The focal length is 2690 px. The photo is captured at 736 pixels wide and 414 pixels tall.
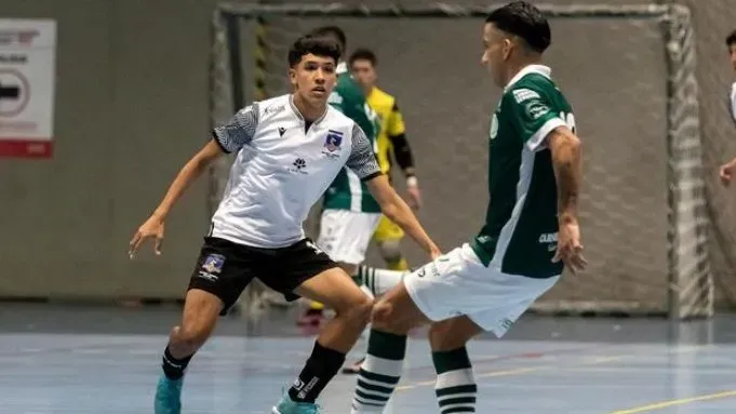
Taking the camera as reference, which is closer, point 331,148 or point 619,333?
point 331,148

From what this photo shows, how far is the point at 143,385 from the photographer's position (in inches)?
632

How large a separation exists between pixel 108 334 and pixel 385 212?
365 inches

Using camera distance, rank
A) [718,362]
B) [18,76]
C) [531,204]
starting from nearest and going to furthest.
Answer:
[531,204] → [718,362] → [18,76]

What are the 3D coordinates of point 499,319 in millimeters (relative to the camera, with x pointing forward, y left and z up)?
(11057, -542, -462)

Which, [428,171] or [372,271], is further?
[428,171]

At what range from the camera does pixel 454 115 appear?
88.4ft

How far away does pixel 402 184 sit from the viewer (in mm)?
27243

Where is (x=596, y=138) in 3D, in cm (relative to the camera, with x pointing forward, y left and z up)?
(2658, -225, 67)

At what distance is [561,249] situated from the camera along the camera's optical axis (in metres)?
9.93

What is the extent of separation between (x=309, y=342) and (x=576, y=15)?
204 inches

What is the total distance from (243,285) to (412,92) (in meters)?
14.3

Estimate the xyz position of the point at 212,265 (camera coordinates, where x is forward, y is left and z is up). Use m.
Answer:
(12.84, 0.74, -0.28)

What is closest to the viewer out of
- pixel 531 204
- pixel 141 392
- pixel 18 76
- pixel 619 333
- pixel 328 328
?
pixel 531 204

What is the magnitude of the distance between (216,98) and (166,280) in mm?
2508

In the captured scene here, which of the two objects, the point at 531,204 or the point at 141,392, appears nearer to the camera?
the point at 531,204

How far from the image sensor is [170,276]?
90.1 ft

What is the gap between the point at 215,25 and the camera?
25.5 m

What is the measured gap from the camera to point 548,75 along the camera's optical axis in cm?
1073

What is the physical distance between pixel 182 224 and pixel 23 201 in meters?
1.73

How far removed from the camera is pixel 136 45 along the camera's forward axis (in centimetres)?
2747

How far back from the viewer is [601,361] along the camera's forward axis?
1893cm

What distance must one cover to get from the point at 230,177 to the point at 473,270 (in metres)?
3.13
